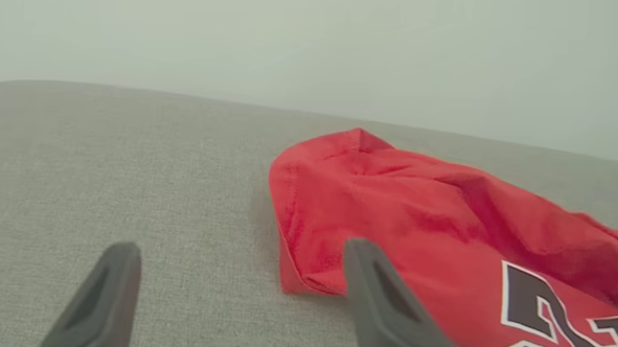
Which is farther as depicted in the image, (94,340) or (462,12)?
(462,12)

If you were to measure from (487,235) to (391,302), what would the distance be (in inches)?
9.87

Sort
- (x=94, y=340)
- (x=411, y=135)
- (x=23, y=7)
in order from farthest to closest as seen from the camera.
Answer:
(x=23, y=7) > (x=411, y=135) > (x=94, y=340)

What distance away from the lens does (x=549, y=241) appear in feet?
0.996

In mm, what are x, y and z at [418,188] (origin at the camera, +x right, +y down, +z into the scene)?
(64, 10, 313)

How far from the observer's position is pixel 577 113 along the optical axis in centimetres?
74.8

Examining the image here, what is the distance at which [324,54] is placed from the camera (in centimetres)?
69.2

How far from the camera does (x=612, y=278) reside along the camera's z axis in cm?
29.0

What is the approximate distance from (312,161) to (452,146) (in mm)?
226

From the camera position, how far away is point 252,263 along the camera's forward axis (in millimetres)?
296

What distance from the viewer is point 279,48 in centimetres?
68.6

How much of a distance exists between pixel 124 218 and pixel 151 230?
0.066 ft

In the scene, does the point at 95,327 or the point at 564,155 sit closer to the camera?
the point at 95,327

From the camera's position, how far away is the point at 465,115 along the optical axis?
2.441 feet

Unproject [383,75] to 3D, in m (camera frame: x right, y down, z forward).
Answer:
(0.096, -0.128, 0.711)

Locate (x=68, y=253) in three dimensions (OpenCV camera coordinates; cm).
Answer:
(-13.7, 4.5, 27.6)

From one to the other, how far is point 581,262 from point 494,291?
0.066 meters

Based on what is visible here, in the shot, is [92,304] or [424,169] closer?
[92,304]

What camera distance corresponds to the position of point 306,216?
29.0 centimetres

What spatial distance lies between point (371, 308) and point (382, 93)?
2.156 ft

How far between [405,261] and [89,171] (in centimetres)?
22.5

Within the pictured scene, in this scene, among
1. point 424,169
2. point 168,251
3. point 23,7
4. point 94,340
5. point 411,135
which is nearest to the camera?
point 94,340

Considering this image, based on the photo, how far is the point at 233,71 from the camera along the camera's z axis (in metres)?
0.698
